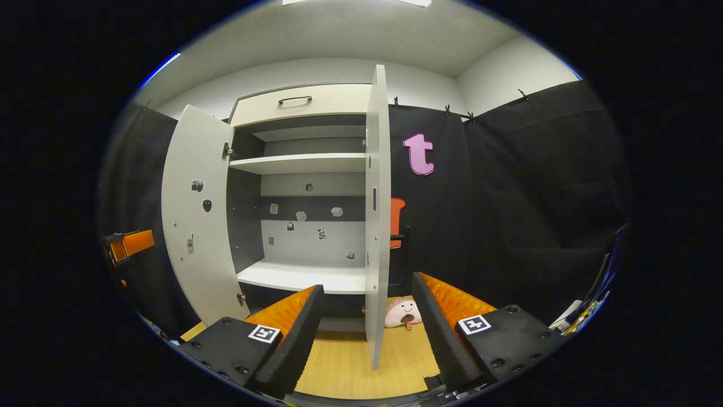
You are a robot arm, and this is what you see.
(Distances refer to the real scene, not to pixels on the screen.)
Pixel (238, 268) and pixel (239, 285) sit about 0.05 metres from each other.
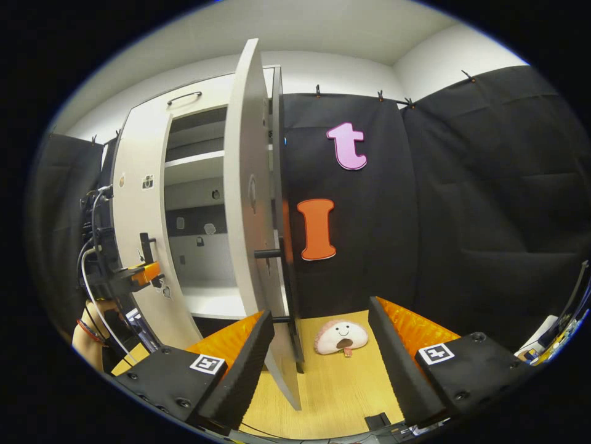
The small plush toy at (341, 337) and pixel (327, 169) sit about 0.39 metres from each other.
